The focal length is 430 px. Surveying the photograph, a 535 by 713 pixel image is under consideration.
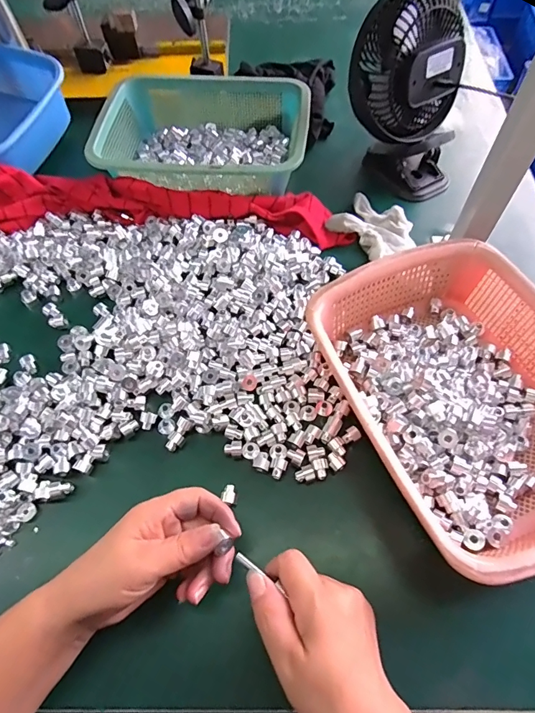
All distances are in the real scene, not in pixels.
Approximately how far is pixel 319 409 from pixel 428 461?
113 millimetres

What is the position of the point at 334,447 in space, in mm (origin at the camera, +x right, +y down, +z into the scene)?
(64, 88, 401)

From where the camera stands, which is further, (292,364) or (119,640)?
(292,364)

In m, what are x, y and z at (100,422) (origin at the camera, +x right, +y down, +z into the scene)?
(-0.164, 0.066, 0.420)

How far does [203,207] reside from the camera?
1.810ft

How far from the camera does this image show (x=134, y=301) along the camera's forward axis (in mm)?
499

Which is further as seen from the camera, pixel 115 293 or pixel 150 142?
pixel 150 142

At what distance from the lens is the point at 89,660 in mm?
340

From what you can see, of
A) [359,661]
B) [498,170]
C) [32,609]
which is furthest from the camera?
[498,170]

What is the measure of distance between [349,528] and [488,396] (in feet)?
0.602

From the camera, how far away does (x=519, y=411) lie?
0.407 metres

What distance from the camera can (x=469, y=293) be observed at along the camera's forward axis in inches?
18.54

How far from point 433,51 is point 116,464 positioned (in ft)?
1.844

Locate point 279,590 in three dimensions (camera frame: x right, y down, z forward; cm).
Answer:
(0.8, 16.4, 28.9)

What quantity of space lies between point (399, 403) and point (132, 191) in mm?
414

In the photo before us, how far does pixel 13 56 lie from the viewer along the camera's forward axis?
64.7 centimetres

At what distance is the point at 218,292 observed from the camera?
19.64 inches

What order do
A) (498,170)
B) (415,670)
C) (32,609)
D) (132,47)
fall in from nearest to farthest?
1. (32,609)
2. (415,670)
3. (498,170)
4. (132,47)

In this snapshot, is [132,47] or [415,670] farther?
[132,47]

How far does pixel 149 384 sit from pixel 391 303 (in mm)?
276

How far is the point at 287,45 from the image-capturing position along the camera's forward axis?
83.3 centimetres

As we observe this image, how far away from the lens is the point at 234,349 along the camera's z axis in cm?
45.4

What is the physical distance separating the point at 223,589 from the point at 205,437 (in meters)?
0.144
